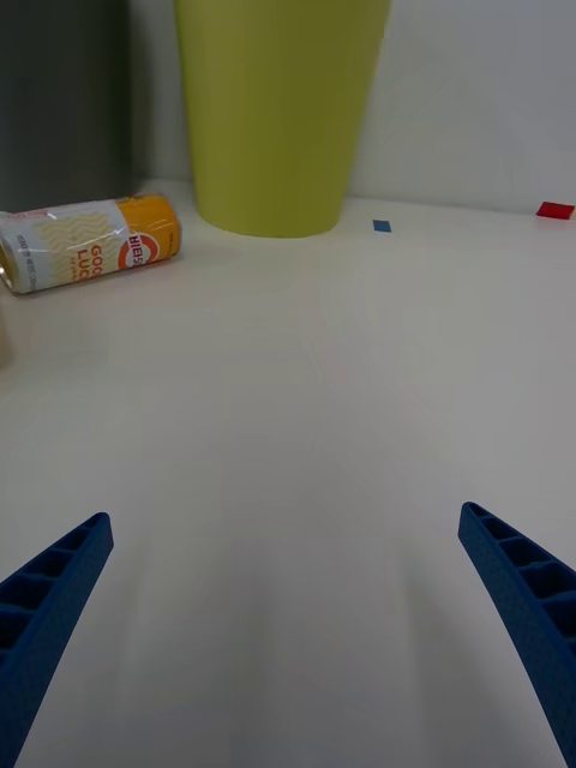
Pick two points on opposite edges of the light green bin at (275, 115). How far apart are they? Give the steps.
True span: about 16.2 cm
Edges: (189, 118), (361, 118)
Span in the image = 361 - 189 = 172 px
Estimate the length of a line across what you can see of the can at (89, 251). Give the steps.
True span: about 5.2 cm
Edges: (84, 204), (93, 277)
Span in the image = sqrt((93 - 84)^2 + (277 - 204)^2) = 74 px
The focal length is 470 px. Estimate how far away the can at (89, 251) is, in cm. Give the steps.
Distance = focal length * true span / span in the image = 470 * 5.2 / 74 = 33.0 cm
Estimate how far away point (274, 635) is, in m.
0.162
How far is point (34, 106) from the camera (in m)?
0.402
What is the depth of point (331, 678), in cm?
15.2
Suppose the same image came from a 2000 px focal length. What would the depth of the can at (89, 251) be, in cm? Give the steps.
Distance = focal length * true span / span in the image = 2000 * 5.2 / 74 = 140.5 cm
